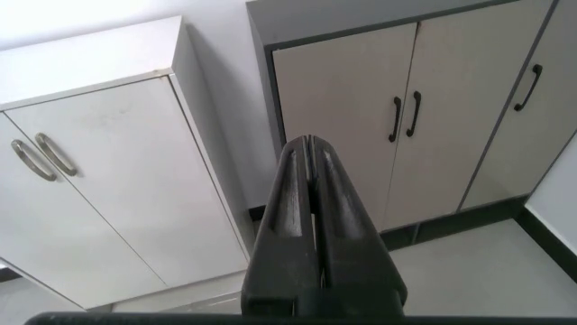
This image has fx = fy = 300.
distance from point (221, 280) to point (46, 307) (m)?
Approx. 0.594 meters.

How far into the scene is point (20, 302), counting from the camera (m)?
Approx. 1.023 meters.

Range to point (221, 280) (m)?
Approx. 1.055 meters.

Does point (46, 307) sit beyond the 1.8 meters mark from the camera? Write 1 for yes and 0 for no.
0

